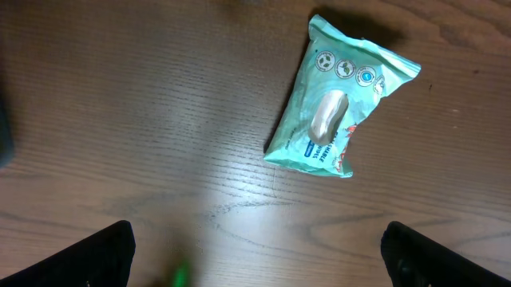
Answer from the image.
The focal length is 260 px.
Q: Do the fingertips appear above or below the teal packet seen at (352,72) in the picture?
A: The fingertips appear below the teal packet seen at (352,72) in the picture.
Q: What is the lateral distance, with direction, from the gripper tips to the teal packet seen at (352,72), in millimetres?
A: Estimate: 67 millimetres to the right.
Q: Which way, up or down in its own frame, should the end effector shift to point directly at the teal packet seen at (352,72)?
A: The gripper should go up.
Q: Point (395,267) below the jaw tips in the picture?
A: Yes.
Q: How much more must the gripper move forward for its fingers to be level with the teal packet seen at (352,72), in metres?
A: The teal packet seen at (352,72): 0.114 metres.
